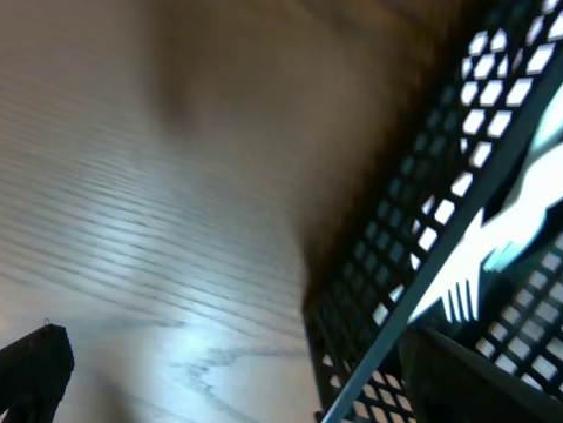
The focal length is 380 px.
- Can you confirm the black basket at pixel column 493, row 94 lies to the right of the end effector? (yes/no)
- Yes.
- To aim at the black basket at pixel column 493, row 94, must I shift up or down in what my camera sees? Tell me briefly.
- Move up in the image.
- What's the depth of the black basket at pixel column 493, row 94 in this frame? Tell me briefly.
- 14.6 cm, roughly.
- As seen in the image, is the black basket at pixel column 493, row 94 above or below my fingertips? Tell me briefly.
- The black basket at pixel column 493, row 94 appears above the fingertips in the image.
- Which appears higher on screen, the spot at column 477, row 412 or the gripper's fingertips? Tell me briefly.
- In the shot, the gripper's fingertips appear higher than the spot at column 477, row 412.
